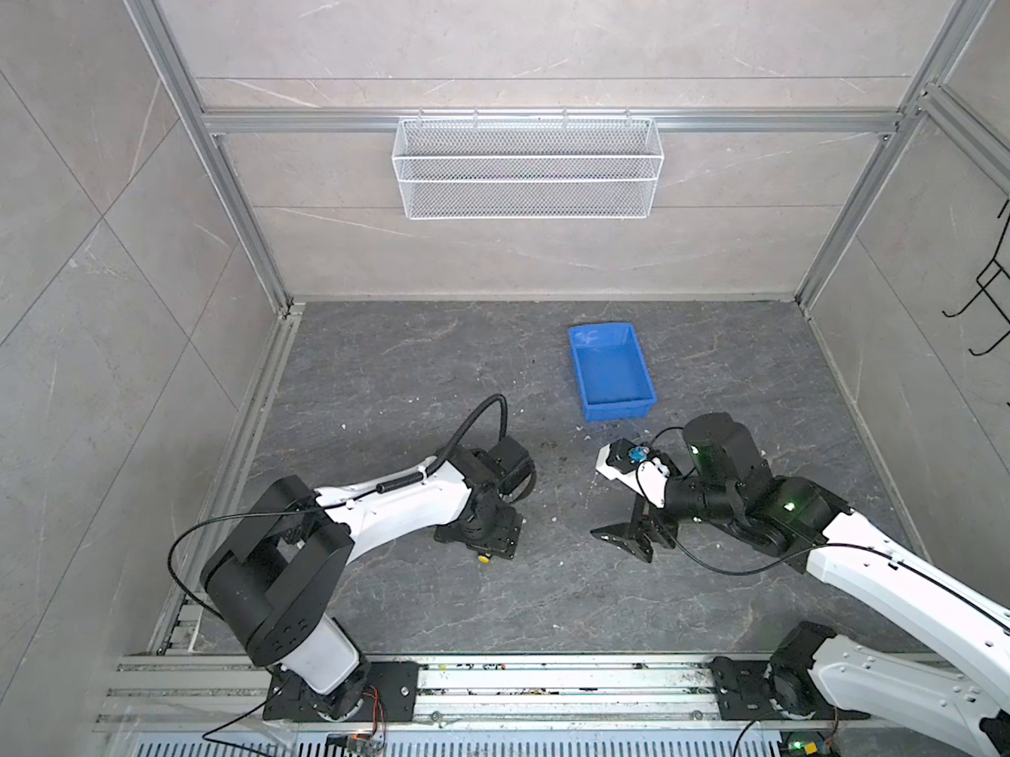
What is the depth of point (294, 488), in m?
0.48
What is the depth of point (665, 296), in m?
1.27
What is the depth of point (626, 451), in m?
0.64
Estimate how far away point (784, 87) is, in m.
0.91
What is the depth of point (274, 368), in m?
1.15
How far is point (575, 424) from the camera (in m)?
1.03
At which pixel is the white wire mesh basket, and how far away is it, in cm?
(608, 172), 90.5 cm
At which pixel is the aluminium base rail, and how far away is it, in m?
(423, 709), 0.737 m
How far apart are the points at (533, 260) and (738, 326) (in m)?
0.47
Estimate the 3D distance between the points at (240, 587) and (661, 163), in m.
0.79
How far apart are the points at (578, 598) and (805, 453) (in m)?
0.50
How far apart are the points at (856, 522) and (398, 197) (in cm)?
78.4
